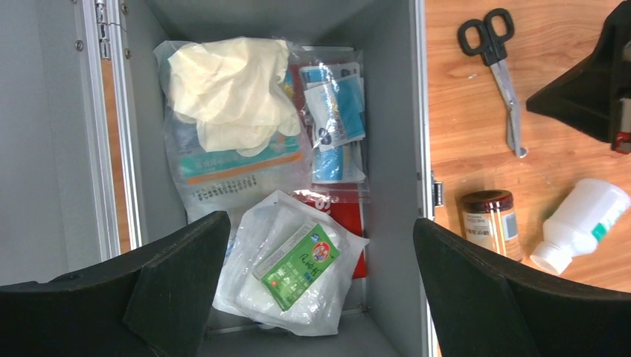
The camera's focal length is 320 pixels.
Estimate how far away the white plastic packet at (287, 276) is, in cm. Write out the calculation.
True span ~ 9.1 cm
Edge pixels: (271, 325), (311, 207)
Span in pixels = sqrt((311 - 271)**2 + (325 - 207)**2) = 125 px
Depth = focal length * true span / span in pixels = 320 * 9.1 / 125 = 23.3 cm
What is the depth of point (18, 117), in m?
0.237
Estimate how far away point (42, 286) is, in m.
0.060
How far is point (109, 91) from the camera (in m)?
0.146
